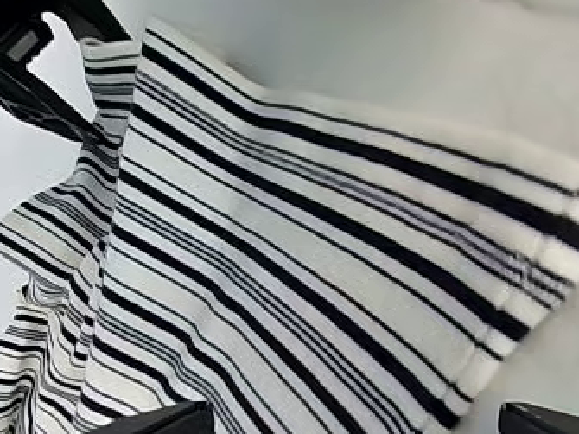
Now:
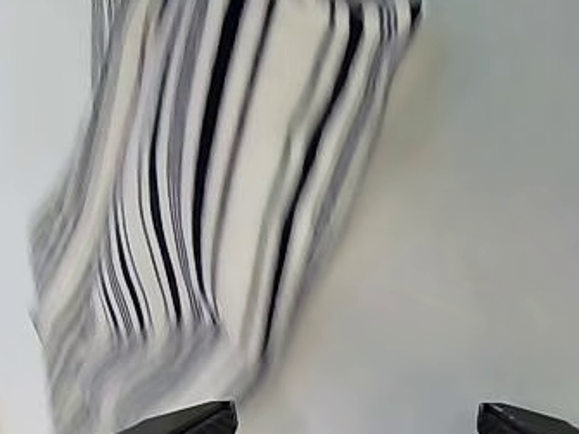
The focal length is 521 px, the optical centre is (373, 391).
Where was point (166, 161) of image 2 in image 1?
moved
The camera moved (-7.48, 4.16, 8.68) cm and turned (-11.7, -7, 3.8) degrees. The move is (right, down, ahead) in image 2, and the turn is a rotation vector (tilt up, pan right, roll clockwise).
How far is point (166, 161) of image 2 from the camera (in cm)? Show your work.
Match in image 1: it moved, so can't triangulate
Estimated depth ≈ 15.4 cm
